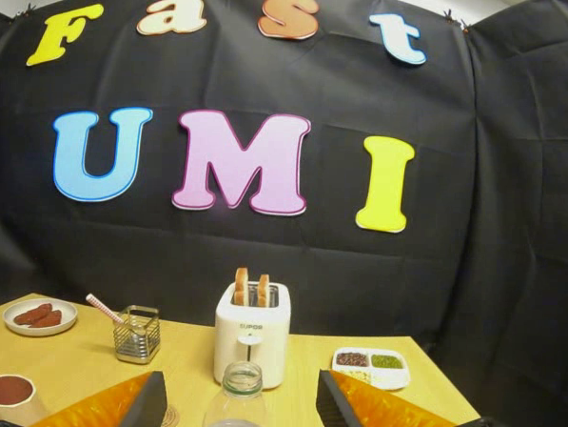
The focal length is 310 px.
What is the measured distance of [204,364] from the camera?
484mm

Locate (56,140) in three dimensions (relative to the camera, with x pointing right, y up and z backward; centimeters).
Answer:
(-67.2, 28.2, -74.1)

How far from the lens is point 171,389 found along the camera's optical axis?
0.390m

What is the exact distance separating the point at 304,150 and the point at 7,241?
1015 millimetres

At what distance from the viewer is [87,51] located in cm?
76.5

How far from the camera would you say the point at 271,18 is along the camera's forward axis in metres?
0.841

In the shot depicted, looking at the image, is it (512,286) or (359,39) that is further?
(359,39)

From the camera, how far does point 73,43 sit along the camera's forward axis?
0.761 metres

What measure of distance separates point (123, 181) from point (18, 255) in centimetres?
50.0

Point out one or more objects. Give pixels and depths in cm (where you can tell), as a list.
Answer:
- divided dish [371,366]: 52.1 cm
- white toaster [252,334]: 43.4 cm
- round coaster [168,418]
- wire holder [137,335]
- cream cup [8,398]: 19.3 cm

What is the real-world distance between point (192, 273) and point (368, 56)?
0.924 m

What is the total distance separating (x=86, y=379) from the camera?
370mm

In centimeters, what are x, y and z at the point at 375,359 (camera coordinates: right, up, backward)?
(19.5, -32.9, -54.8)

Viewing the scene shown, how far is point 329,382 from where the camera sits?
118 millimetres

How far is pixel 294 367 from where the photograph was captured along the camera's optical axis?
21.32 inches

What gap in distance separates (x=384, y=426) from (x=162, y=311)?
0.816 metres

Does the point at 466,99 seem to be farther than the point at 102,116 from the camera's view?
Yes

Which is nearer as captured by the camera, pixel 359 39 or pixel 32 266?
pixel 32 266
